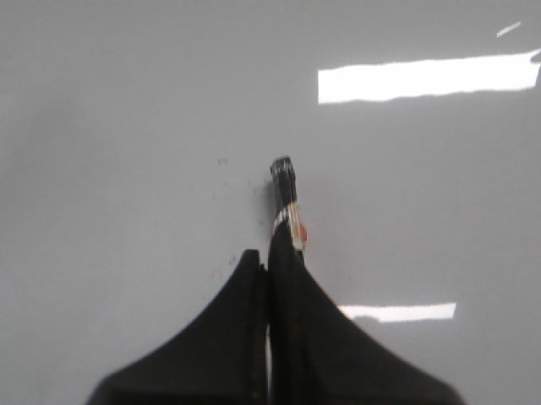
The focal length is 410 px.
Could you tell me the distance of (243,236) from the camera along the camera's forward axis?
14.56 inches

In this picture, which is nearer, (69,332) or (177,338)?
(177,338)

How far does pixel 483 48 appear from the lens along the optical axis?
0.423 m

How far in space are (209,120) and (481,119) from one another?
0.262m

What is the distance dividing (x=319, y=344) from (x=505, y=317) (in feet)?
1.103

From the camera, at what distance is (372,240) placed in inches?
14.39

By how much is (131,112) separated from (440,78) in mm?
310

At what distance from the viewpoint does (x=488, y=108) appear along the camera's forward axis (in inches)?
15.86

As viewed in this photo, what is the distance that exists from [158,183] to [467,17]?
358 millimetres

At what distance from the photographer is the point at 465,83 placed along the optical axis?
0.412m

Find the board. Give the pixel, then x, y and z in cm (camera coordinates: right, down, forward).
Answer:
(128, 126), at (-14.1, -5.6, 40.9)

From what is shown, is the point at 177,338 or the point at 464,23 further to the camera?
the point at 464,23

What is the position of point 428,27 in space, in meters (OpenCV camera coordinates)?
(0.163, -0.162, 0.433)

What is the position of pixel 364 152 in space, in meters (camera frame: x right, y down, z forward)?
(0.089, -0.030, 0.393)

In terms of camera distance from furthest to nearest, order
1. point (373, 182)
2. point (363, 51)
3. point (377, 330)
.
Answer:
point (363, 51), point (373, 182), point (377, 330)

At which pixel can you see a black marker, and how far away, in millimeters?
(287, 198), 367 millimeters

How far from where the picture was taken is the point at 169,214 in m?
0.378

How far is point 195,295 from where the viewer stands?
13.92 inches

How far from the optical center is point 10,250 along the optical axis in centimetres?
37.3
